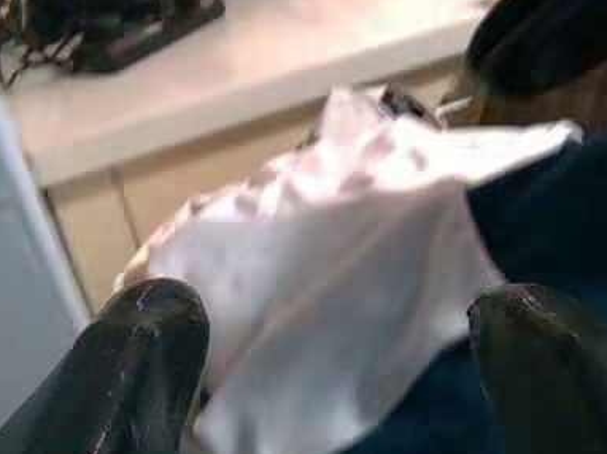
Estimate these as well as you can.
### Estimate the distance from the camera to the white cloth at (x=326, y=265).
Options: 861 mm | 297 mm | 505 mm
297 mm

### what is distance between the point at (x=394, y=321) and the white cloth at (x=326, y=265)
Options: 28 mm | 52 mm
52 mm

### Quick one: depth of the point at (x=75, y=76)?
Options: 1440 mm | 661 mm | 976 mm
661 mm

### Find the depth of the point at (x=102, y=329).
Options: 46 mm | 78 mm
78 mm

